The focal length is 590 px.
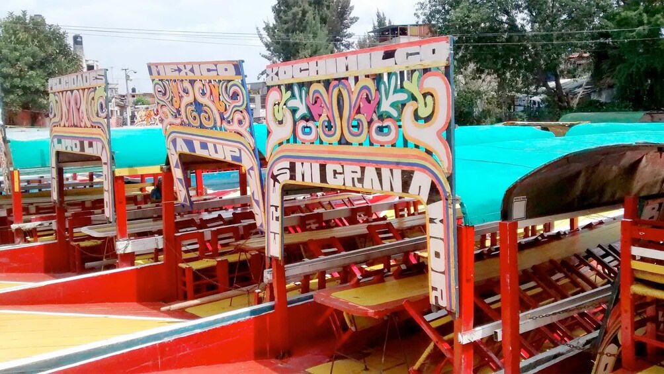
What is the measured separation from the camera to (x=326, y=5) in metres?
54.7

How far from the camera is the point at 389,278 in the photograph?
6957 mm

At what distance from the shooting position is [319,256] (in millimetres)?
8211

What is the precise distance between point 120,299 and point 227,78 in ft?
13.5

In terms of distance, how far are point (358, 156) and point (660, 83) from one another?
26.8m

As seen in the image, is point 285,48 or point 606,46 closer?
point 606,46

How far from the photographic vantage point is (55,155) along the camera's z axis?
11695mm

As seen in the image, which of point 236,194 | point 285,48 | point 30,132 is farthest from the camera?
point 285,48

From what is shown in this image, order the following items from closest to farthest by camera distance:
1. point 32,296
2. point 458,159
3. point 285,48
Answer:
1. point 458,159
2. point 32,296
3. point 285,48

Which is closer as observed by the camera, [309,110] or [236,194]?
[309,110]

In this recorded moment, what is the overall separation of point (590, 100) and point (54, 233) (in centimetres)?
2783

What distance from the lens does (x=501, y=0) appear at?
3062 centimetres

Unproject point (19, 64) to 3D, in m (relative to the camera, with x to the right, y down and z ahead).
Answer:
(-18.99, -7.44, 35.91)

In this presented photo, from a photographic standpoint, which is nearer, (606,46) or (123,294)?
(123,294)

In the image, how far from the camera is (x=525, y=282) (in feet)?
24.9

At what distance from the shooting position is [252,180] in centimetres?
755

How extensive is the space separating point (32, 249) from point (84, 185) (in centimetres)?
611

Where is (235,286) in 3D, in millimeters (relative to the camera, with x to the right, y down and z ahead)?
(-1570, 1619, 9641)

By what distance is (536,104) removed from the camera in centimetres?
3606

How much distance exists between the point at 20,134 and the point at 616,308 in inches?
567

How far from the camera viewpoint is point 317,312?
7.64 meters

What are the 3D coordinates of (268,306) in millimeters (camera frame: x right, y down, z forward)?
(-778, 1475, 7277)

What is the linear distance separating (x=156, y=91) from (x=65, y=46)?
120ft
